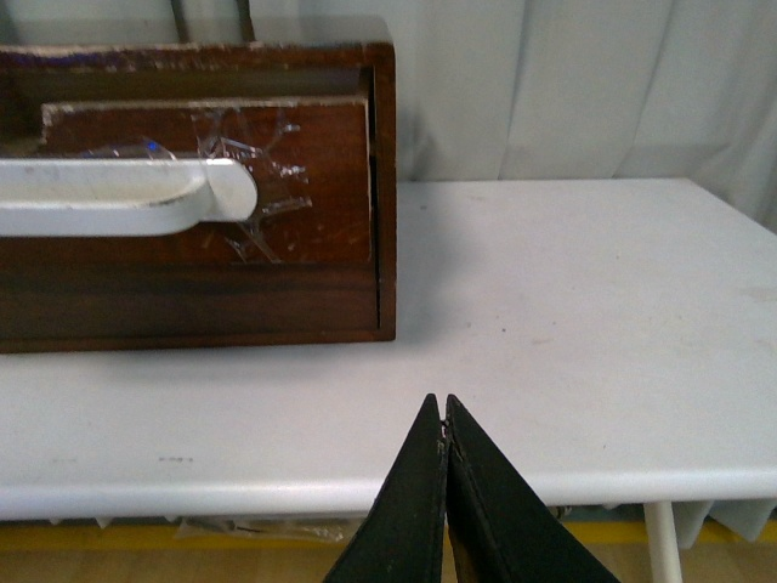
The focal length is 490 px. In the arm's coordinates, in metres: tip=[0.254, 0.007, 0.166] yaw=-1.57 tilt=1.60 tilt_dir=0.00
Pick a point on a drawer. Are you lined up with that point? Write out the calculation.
Drawer: pixel (316, 170)
Where the gripper would land, going straight down: below the picture
Offset right in the picture ≈ -0.042 m
Offset up in the picture ≈ 0.155 m
Picture right, in the arm's axes = (cos(yaw), sin(yaw)) = (cos(-1.57), sin(-1.57)) = (0.001, -1.000)
Picture up, in the arm's axes = (-sin(yaw), cos(yaw)) = (1.000, 0.001)
Move = offset right · picture right + offset up · picture up = -0.042 · (0.001, -1.000) + 0.155 · (1.000, 0.001) = (0.155, 0.042) m
Target = tip + move = (0.254, 0.007) + (0.155, 0.042) = (0.409, 0.049) m
Length of the move = √(0.155² + 0.042²) = 0.161 m
Lined up (within 0.02 m)? 0.161 ≥ 0.02, so no
